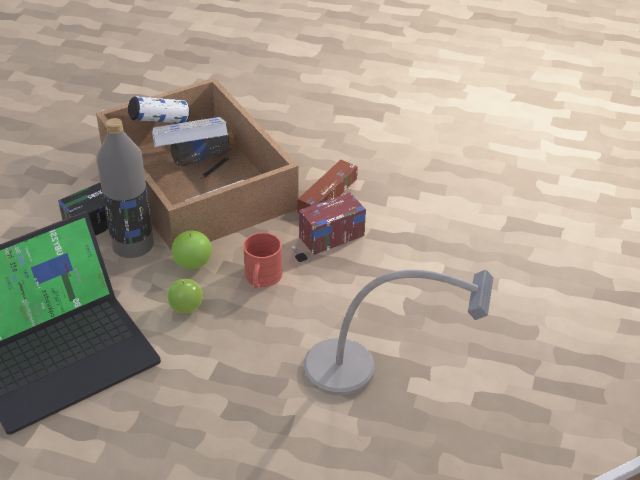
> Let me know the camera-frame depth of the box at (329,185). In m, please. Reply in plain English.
The box at (329,185) has a depth from the camera of 2.16 m.
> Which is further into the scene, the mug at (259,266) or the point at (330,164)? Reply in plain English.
Of the two, the mug at (259,266) and the point at (330,164), the farther is the point at (330,164).
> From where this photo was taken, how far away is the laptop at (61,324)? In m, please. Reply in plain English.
The scene depth at the laptop at (61,324) is 1.87 m.
